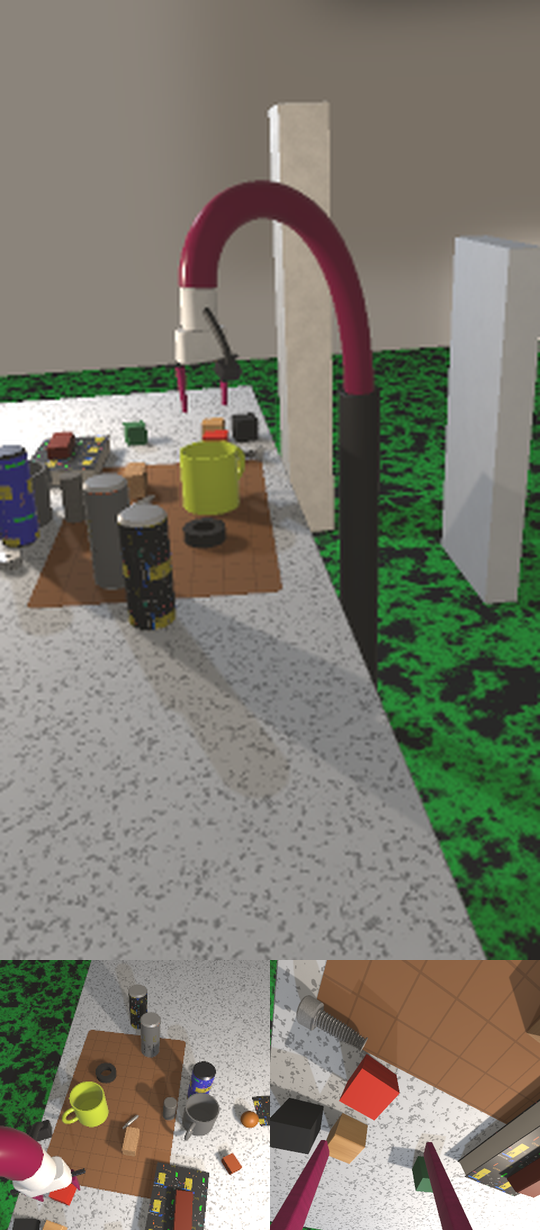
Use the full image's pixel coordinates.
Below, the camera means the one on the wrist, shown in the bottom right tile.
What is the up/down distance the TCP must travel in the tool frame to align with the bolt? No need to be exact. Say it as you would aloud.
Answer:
up by seventy-eight millimetres
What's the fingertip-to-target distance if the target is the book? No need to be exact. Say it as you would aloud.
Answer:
one hundred ninety-five millimetres
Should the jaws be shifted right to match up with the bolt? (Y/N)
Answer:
N
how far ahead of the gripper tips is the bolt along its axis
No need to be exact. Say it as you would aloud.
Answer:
sixty-four millimetres
